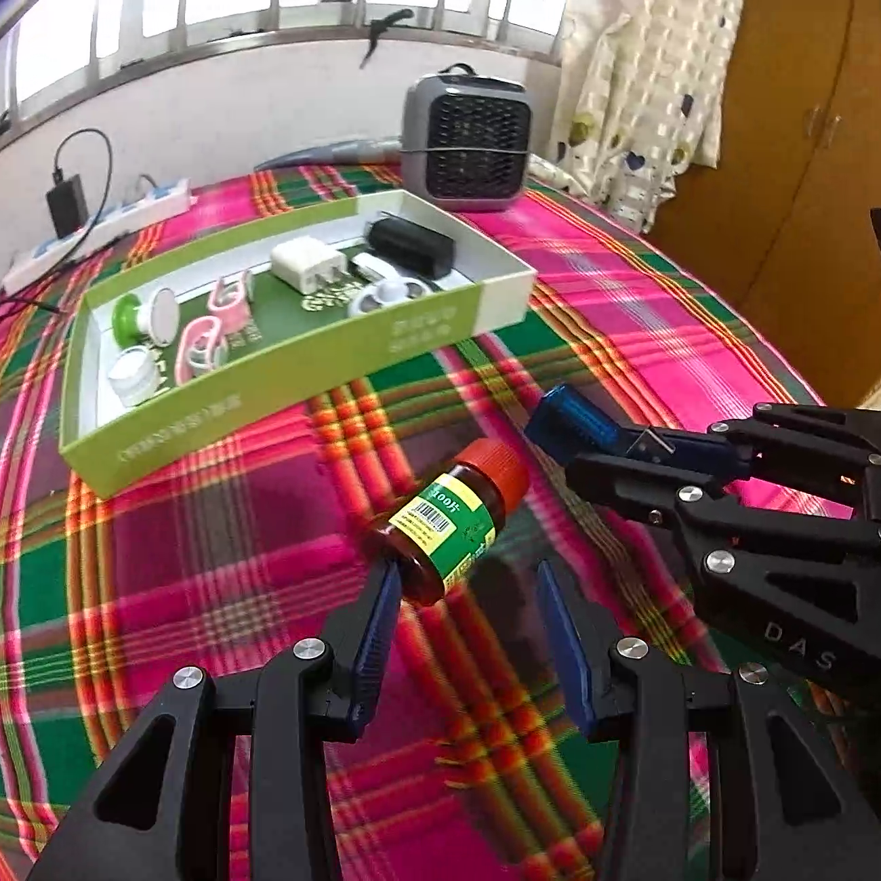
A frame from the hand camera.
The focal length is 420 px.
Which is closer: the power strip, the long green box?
Going with the long green box.
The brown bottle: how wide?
About 1.0 inches.
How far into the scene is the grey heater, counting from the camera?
Approximately 10.1 inches.
